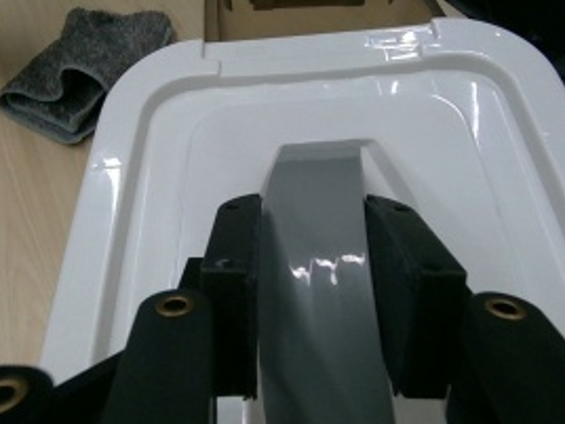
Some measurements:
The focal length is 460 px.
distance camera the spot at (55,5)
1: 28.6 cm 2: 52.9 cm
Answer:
2
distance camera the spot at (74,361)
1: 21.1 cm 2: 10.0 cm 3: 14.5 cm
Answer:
2
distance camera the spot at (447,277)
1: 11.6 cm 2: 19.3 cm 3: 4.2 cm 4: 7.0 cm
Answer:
4
